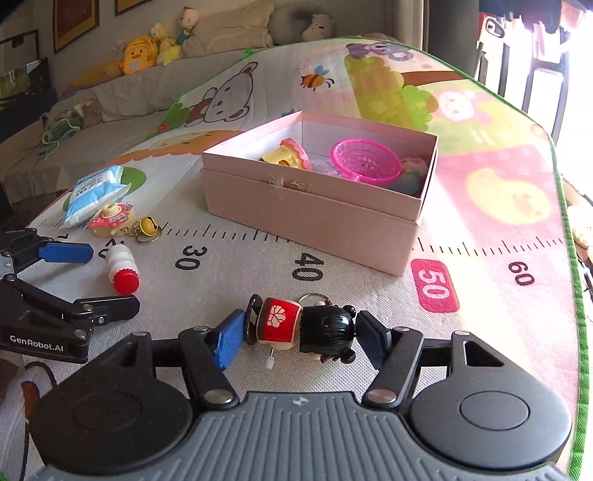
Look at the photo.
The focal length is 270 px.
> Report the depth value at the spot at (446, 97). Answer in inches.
about 15.8 inches
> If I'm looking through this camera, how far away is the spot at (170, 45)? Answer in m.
about 1.117 metres
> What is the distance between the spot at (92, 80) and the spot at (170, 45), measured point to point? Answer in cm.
about 64.5 centimetres
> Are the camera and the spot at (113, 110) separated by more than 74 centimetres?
yes
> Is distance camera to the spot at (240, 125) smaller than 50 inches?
yes
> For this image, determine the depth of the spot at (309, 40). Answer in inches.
about 39.7 inches
